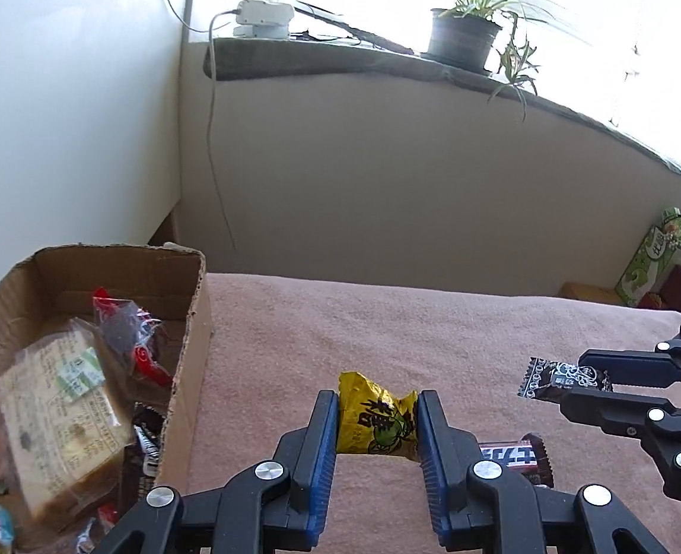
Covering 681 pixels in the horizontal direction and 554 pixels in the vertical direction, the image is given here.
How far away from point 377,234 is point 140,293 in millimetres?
555

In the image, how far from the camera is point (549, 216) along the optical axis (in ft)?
2.380

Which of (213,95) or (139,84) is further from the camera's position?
(213,95)

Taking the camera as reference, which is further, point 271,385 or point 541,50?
point 541,50

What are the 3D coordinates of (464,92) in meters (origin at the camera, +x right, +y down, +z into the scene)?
(0.214, -0.341, 0.576)

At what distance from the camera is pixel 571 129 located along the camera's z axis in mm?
605

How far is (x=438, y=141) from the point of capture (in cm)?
63.1

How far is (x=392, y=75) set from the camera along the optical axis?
1.846 ft

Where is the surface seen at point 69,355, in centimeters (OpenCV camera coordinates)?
(-16.2, 4.1, 16.8)

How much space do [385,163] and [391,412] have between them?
0.602m

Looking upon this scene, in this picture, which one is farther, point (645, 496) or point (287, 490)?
point (645, 496)

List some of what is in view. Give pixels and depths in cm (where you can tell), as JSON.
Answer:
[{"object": "cardboard box", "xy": [189, 328], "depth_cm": 17.4}, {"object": "clear-wrapped bread slab", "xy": [59, 417]}, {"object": "yellow snack packet", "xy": [376, 417], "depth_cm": 11.1}]

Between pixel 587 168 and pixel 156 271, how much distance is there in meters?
0.829

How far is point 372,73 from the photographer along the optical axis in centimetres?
56.2

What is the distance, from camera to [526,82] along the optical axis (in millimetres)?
442

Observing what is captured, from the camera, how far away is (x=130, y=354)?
0.174 metres

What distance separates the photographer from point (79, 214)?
13.64 inches

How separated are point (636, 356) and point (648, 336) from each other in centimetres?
28.1
